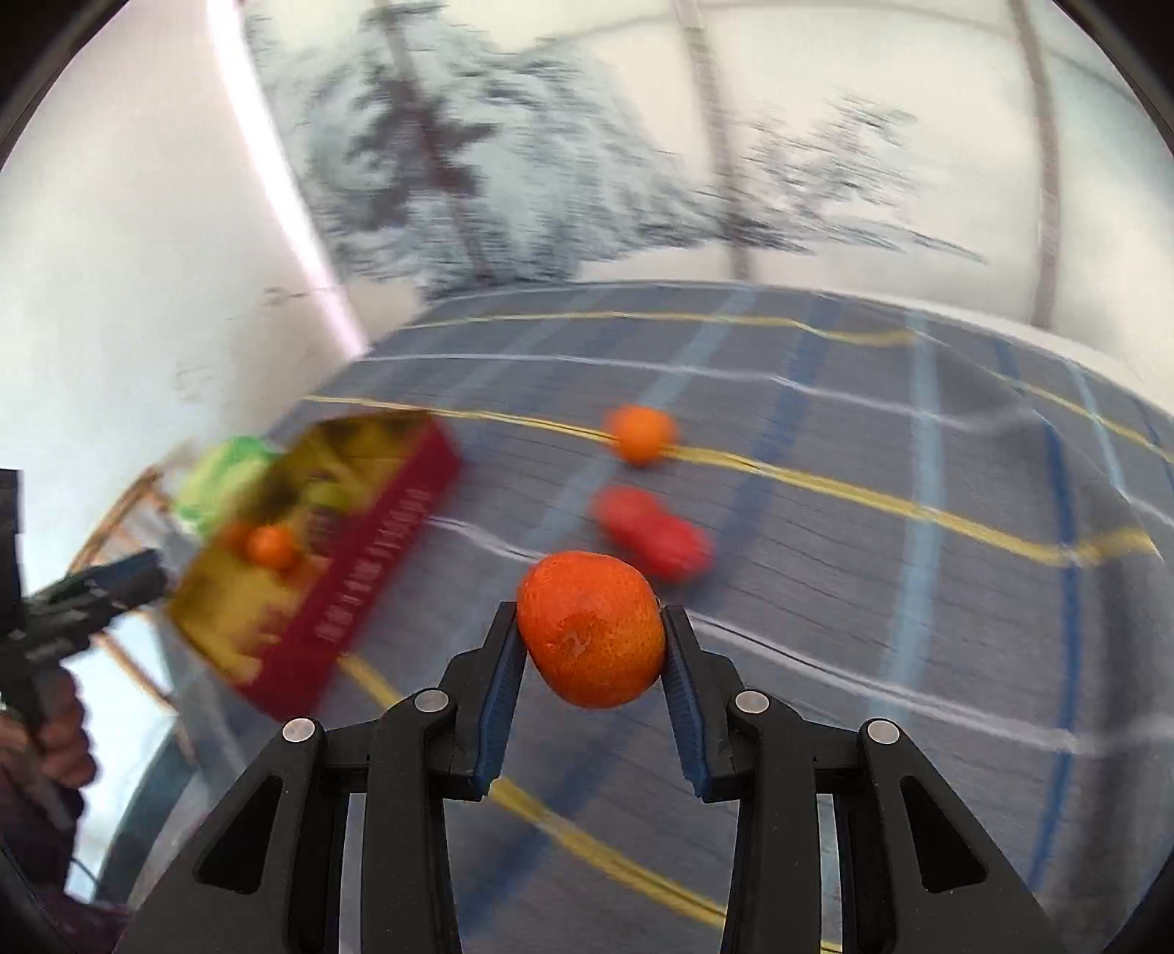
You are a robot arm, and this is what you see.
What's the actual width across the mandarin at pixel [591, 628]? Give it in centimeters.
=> About 3.3 cm
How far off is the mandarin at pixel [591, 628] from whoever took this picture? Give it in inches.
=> About 3.8 in
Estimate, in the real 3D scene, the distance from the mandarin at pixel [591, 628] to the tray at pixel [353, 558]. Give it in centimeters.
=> About 19.2 cm
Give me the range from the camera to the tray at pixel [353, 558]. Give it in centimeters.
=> About 23.2 cm
